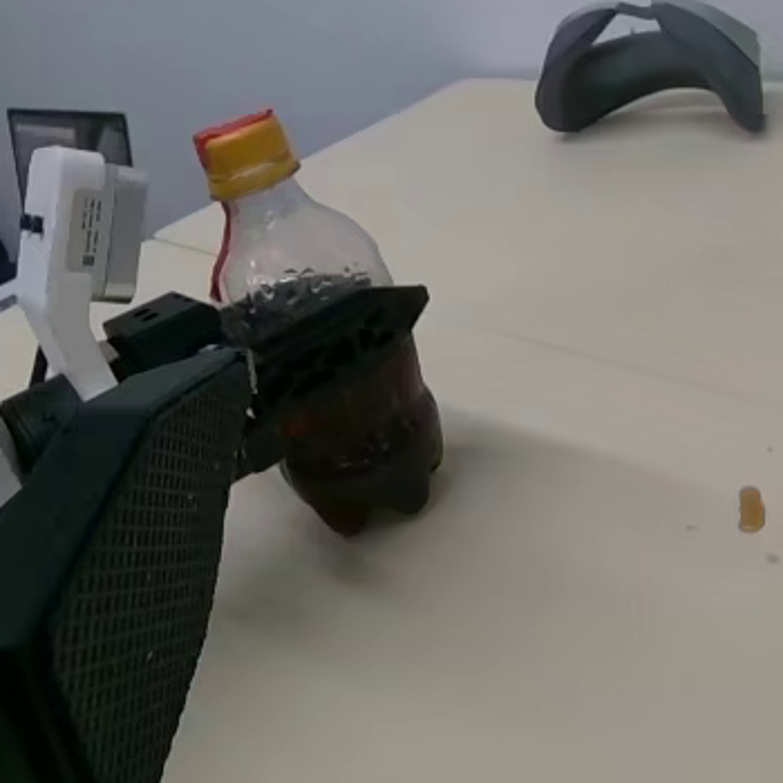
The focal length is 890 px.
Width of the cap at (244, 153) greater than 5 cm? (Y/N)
N.
